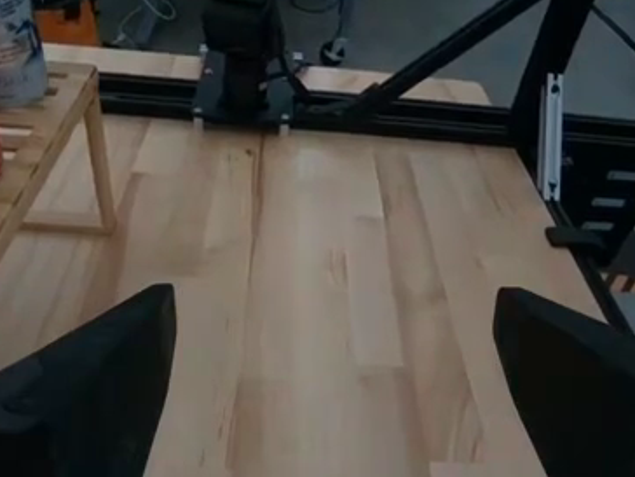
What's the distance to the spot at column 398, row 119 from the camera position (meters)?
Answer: 0.744 m.
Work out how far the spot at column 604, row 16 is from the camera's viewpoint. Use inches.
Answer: 153.7 in.
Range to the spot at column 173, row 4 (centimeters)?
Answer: 317.4 cm.
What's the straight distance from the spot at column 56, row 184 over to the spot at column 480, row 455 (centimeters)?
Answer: 47.9 cm.
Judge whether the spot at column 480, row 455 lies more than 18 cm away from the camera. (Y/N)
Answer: Y.
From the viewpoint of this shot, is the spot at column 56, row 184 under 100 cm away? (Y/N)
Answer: Y.
